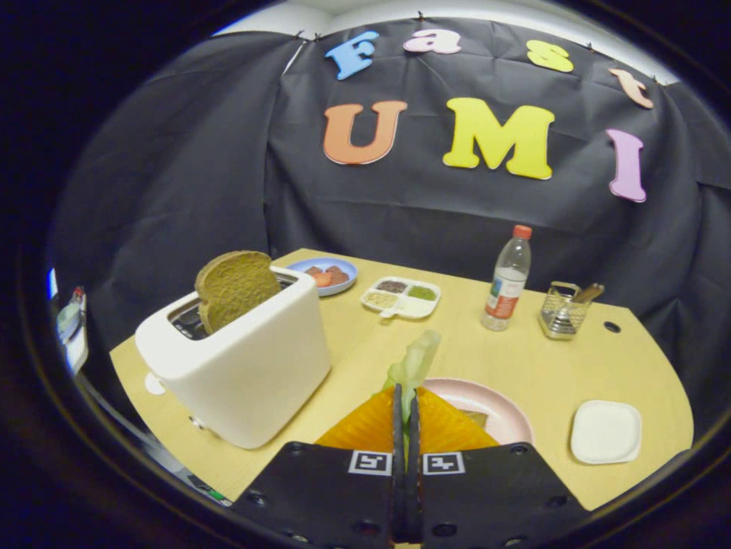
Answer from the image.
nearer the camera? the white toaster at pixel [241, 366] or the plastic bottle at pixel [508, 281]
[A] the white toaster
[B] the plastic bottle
[A]
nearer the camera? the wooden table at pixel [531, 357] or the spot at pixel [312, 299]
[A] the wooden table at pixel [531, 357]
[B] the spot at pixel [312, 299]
[B]
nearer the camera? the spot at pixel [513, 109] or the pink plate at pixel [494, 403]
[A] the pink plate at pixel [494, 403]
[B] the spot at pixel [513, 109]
[A]
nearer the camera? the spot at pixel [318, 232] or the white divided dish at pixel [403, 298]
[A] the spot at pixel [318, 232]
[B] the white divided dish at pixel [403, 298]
[B]
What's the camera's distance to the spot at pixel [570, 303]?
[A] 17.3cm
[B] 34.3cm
[B]
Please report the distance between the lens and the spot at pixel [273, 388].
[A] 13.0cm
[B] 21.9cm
[B]
